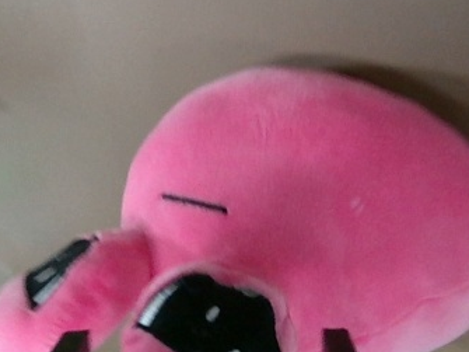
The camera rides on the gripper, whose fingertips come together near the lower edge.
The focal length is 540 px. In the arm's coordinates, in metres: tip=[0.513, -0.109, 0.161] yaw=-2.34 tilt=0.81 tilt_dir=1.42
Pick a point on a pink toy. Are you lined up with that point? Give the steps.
Pink toy: at (321, 220)
Where the gripper would land if it went straight down: (212, 343)
Gap right in the picture ≈ -0.003 m
Gap up in the picture ≈ 0.007 m
Picture right, in the arm's axes = (cos(yaw), sin(yaw)) = (cos(-2.34), sin(-2.34)) = (-0.696, -0.718)
Picture up, in the arm's axes = (-sin(yaw), cos(yaw)) = (0.718, -0.696)
Move = gap right × picture right + gap up × picture up = -0.003 × (-0.696, -0.718) + 0.007 × (0.718, -0.696) = (0.007, -0.003) m
Target = tip + move = (0.513, -0.109) + (0.007, -0.003) = (0.520, -0.112) m
Length of the move = √(0.007² + (-0.003)²) = 0.008 m
Lined up (within 0.02 m)? 0.008 < 0.02, so yes
